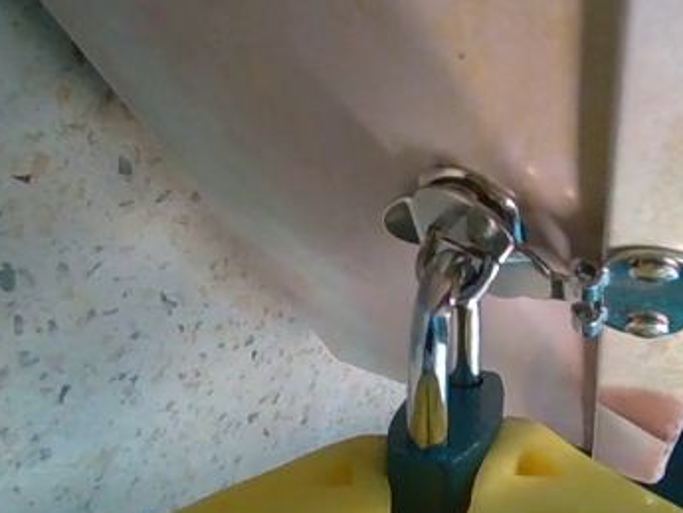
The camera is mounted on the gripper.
What's the range from the camera to the spot at x=169, y=260, in mm? Format: JSON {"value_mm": 157}
Depth of the spot at x=355, y=405 from the viewer, in mm? Format: JSON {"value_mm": 268}
At what distance from the camera does the spot at x=135, y=450 appear, in mm? Format: JSON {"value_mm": 171}
Distance from camera: which is greater, the spot at x=394, y=201 or the spot at x=331, y=246? Format: JSON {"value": "spot at x=331, y=246"}
i need the depth for the spot at x=464, y=258
(Unit: mm) Format: JSON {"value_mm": 84}
The spot at x=10, y=210 — depth, in mm? Format: JSON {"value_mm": 121}
